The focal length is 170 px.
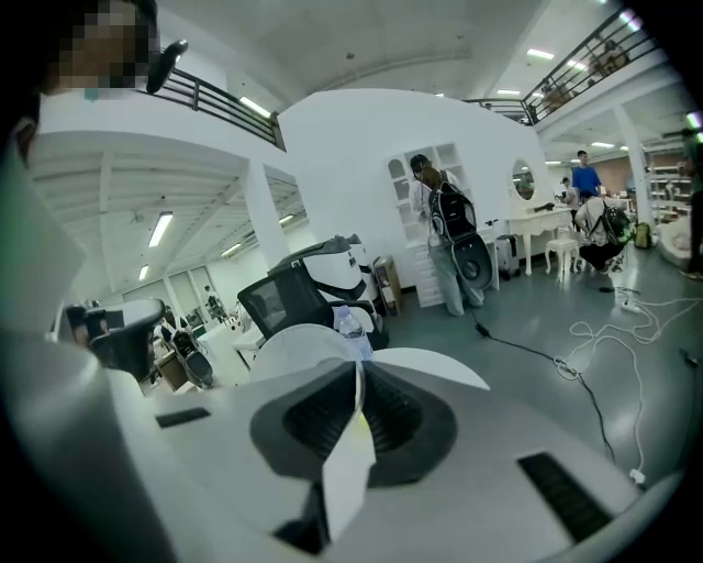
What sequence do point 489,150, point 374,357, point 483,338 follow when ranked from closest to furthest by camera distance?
point 374,357, point 483,338, point 489,150

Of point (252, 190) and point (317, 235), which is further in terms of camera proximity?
point (317, 235)

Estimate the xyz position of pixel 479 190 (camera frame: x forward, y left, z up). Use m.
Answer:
(1.765, -1.628, 1.185)

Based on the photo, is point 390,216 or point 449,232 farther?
point 390,216

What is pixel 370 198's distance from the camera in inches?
84.65

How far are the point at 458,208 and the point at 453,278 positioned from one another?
673mm

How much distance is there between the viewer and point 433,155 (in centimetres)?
168.3

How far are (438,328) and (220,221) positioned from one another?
4.619 metres

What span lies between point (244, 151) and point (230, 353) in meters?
3.497

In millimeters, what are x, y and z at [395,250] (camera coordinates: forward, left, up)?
(2291, -540, 411)

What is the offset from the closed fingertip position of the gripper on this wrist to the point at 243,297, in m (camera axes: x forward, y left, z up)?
(0.698, 0.626, -0.048)

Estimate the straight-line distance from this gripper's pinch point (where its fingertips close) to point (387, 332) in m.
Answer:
1.664

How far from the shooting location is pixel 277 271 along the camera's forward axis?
126.3 centimetres

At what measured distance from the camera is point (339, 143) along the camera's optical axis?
1.995m

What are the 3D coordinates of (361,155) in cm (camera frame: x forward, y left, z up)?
(198.5, -5.6, 171.6)

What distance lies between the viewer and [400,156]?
1.743m

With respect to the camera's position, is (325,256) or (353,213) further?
(353,213)

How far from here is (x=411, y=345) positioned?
1378 mm

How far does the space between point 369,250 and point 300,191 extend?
4.757 feet

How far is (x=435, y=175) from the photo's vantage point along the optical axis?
1180 mm

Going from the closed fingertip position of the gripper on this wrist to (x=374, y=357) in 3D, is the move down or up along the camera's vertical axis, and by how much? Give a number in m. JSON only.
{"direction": "down", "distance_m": 0.171}

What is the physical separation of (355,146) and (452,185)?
63.29 inches

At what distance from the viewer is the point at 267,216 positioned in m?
1.640

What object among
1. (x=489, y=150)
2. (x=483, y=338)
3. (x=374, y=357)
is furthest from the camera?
(x=489, y=150)

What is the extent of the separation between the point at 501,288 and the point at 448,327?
0.960 metres

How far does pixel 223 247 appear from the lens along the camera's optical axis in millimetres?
4464

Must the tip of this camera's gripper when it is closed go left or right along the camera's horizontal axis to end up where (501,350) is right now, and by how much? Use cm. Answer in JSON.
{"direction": "right", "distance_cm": 107.0}
